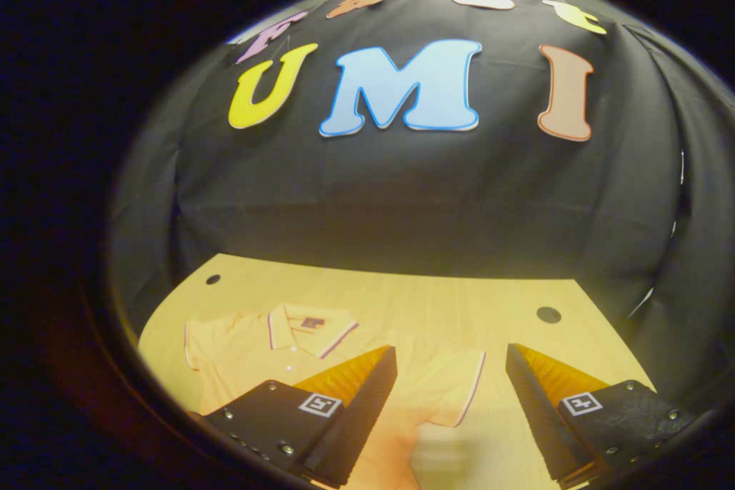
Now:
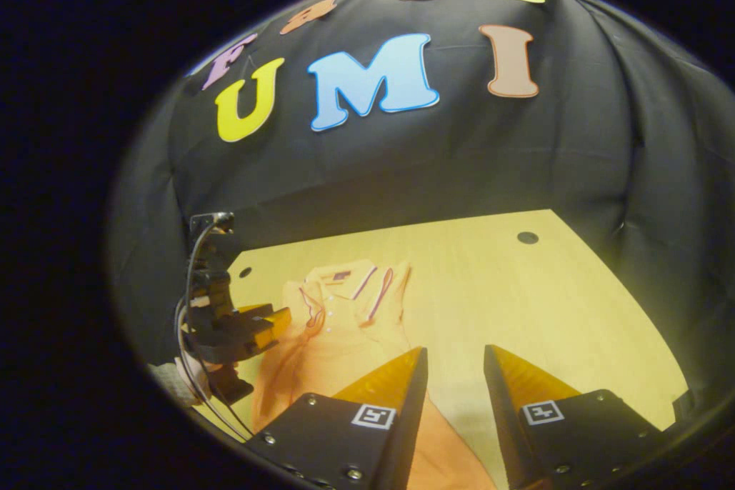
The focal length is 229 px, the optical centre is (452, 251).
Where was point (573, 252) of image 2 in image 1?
[597, 336]
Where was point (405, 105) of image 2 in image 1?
[435, 123]
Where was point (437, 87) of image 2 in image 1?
[478, 108]
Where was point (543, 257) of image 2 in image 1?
[564, 340]
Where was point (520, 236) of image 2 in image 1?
[540, 312]
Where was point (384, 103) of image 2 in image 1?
[410, 117]
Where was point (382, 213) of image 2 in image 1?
[378, 252]
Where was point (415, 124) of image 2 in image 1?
[441, 150]
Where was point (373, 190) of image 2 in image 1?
[373, 223]
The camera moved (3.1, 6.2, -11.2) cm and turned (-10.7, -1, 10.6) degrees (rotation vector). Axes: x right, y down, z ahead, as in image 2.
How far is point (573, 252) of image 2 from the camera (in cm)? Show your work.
Match in image 1: (597, 336)
Lens distortion: too large to triangulate
Depth by eye ≈ 49.0 cm
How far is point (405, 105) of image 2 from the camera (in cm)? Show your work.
Match in image 1: (435, 123)
Lens distortion: too large to triangulate
Depth by eye ≈ 45.2 cm
